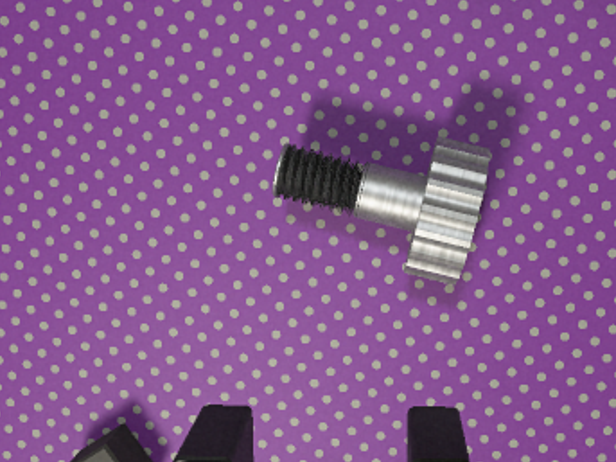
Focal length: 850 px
the bolt at pixel (399, 198) depth estimate (cm): 28.0
the point at (471, 448) depth estimate (cm): 32.8
the point at (117, 453) depth estimate (cm): 32.9
